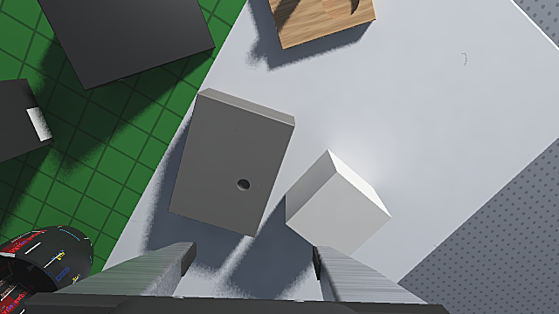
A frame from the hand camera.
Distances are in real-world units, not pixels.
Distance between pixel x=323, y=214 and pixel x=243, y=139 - 0.069 m
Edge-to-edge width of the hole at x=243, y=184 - 0.008 m
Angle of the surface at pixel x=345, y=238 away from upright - 90 degrees
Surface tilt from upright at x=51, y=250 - 3 degrees
